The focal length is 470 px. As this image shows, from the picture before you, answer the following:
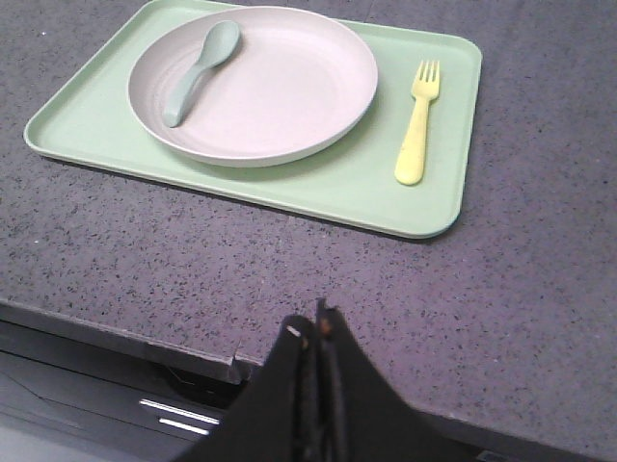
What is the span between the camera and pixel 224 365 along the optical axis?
297 mm

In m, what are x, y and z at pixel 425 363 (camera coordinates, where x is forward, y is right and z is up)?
(0.293, 0.074, -0.088)

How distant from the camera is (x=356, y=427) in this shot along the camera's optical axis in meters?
0.068

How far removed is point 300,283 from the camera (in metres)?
0.330

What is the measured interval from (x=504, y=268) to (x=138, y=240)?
0.265m

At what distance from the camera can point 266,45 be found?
0.496 m

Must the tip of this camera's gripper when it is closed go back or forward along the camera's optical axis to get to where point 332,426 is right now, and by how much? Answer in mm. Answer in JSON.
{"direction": "back", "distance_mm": 45}

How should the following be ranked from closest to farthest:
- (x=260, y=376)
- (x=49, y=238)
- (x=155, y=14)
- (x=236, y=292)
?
(x=260, y=376) < (x=236, y=292) < (x=49, y=238) < (x=155, y=14)

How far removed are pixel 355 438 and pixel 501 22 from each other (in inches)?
21.89

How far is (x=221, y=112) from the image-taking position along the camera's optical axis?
435mm

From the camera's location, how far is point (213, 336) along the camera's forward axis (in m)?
0.306

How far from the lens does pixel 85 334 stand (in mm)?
324

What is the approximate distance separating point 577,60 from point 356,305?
1.170 ft

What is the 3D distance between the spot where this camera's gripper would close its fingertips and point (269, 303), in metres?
0.207

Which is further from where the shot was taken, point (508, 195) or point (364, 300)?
point (508, 195)

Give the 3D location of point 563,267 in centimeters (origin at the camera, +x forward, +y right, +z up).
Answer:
(33.2, 17.9, -3.3)

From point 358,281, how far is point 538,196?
0.161m

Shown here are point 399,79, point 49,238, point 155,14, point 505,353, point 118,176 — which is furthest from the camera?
point 155,14

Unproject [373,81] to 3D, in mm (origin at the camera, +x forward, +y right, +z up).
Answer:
(414, 59, 121)

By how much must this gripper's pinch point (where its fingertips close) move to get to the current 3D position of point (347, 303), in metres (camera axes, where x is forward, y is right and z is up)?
(0.203, 0.025, -0.025)

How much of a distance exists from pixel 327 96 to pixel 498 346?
26.4 centimetres

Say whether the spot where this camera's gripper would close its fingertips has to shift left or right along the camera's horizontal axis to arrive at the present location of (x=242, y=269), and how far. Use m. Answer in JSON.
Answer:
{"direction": "left", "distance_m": 0.048}

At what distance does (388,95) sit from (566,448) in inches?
12.23

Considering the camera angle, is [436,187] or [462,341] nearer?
[462,341]

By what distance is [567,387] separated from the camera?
28.2 centimetres

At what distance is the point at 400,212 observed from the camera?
362 millimetres

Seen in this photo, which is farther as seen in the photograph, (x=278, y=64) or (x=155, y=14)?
(x=155, y=14)
